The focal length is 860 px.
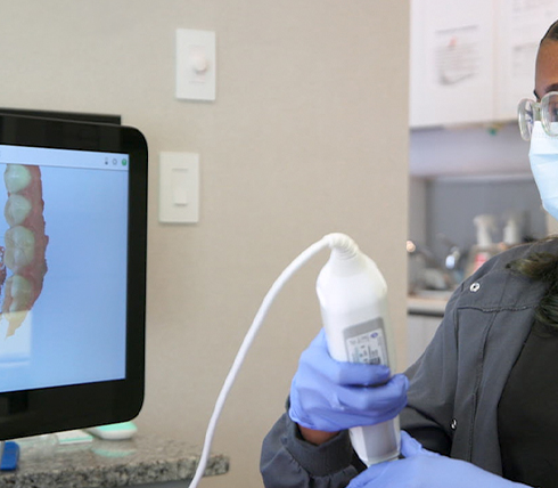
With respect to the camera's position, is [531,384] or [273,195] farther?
[273,195]

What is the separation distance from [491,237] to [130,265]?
3471 millimetres

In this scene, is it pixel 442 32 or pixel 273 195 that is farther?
pixel 442 32

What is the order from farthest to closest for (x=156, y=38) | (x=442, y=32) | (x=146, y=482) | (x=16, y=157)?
(x=442, y=32) → (x=156, y=38) → (x=146, y=482) → (x=16, y=157)

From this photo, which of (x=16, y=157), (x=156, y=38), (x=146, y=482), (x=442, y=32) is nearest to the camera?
(x=16, y=157)

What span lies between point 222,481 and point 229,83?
81 centimetres

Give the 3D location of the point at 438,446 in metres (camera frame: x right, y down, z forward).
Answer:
(0.23, 0.30, 1.25)

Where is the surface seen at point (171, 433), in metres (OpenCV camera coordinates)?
(-0.21, 0.37, 1.68)

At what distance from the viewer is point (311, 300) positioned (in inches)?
71.1

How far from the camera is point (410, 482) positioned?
91 cm

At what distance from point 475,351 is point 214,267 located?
2.09 ft

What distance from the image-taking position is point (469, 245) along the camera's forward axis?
4392 millimetres

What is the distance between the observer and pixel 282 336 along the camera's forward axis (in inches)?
70.1

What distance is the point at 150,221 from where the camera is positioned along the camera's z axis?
5.49 ft

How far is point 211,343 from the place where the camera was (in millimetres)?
1716

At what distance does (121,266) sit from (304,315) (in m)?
0.83

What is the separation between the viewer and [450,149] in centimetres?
434

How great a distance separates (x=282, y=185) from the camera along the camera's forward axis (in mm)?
1783

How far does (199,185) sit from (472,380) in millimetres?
711

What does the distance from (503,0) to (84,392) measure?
3574 mm

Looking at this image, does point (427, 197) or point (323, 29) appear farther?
point (427, 197)

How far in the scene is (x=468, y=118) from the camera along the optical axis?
13.5 ft

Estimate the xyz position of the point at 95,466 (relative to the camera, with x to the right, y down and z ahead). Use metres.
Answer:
(-0.25, 0.30, 1.14)
